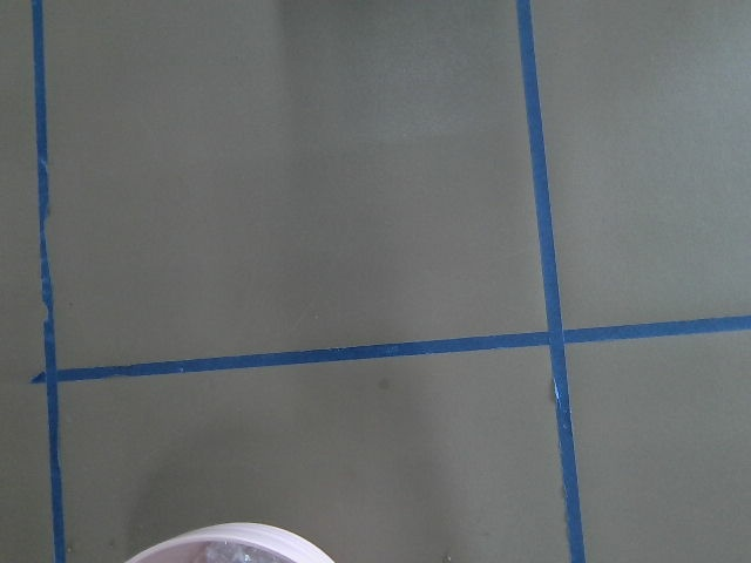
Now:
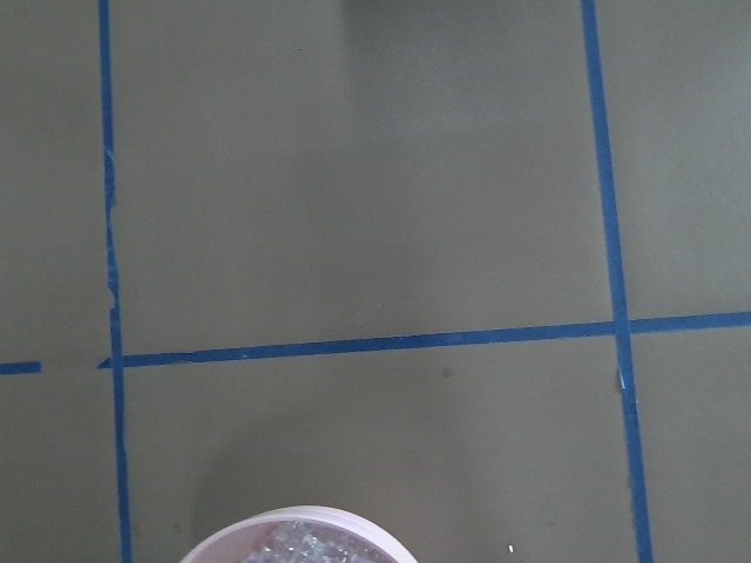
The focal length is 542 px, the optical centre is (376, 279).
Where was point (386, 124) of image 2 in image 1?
[323, 134]
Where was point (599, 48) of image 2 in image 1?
[533, 58]
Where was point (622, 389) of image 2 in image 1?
[556, 399]
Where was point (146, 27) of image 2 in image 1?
[80, 33]
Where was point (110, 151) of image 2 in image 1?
[44, 161]
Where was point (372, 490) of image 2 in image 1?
[310, 504]
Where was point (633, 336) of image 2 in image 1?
[567, 345]
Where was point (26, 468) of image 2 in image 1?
out of view
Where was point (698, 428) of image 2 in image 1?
[632, 438]
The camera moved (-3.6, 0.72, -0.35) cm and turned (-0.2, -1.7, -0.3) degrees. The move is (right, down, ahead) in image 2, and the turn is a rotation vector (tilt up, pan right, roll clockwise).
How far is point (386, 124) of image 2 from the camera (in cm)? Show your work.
In image 1: (323, 134)
Lens distortion: small
Without the rotation = (323, 134) rotated by (0.2, 1.7, 0.3) degrees = (340, 132)
Shift in x = 340 - 386 = -46 px
Pixels from centre = 340 - 376 = -36 px
Depth = (focal length * move right - pixels from centre * move ahead) / shift = (542 * (-3.6) - (-36) * (-0.35)) / (-46) = (-1951.2 - 12.6) / (-46) = -1963.8 / (-46) = 42.7 cm
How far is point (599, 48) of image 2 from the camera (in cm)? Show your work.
In image 1: (533, 58)
Lens distortion: small
Without the rotation = (533, 58) rotated by (0.2, 1.7, 0.3) degrees = (552, 55)
Shift in x = 552 - 599 = -47 px
Pixels from centre = 552 - 376 = 176 px
Depth = (focal length * move right - pixels from centre * move ahead) / shift = (542 * (-3.6) - 176 * (-0.35)) / (-47) = (-1951.2 - (-61.6)) / (-47) = -1889.6 / (-47) = 40.2 cm
